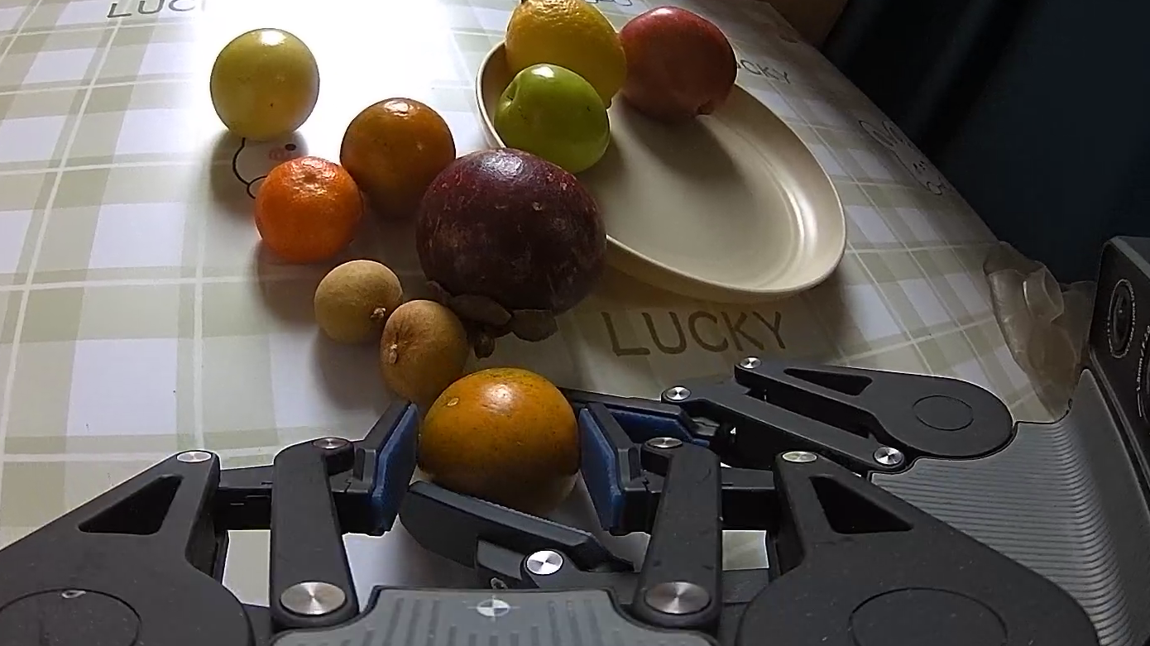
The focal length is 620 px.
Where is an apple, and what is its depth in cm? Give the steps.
Location: (550, 112)
Edges: (502, 93), (609, 137)
Size in the image = √((609 − 502)² + (137 − 93)²) = 116 px
Real size ≈ 4.8 cm
Distance = focal length × real size ÷ size in the image = 620 × 4.8 ÷ 116 = 25.7 cm
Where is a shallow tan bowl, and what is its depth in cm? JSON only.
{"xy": [721, 206], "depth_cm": 28.9}
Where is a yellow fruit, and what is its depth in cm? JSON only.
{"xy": [500, 437], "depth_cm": 13.7}
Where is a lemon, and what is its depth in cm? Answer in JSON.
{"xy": [265, 75], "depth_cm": 21.5}
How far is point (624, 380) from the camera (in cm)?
20.9
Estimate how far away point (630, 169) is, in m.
0.29
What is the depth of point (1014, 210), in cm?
40.7
